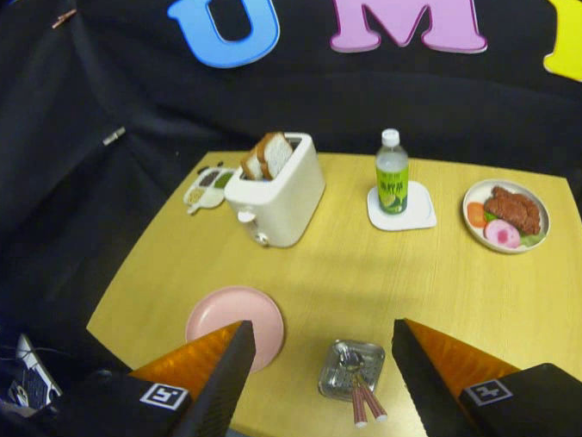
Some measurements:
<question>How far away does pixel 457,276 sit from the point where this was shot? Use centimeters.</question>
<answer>42.6 centimeters</answer>
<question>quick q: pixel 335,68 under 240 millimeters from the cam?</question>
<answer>No</answer>
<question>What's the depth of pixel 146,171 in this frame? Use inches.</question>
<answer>42.8 inches</answer>
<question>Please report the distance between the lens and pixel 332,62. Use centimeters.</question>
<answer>55.1 centimeters</answer>
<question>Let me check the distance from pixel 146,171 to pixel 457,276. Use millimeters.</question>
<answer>1179 millimeters</answer>
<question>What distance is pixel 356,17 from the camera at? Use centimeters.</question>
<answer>43.0 centimeters</answer>
